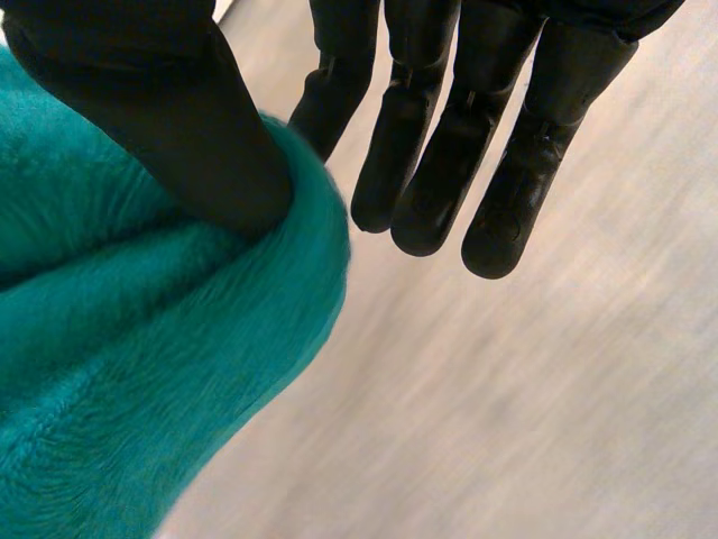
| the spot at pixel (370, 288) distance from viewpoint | 25.0 inches |
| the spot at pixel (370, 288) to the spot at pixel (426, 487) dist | 10.5 inches |
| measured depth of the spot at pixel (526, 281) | 22.8 inches |
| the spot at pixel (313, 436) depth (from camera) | 23.4 inches |
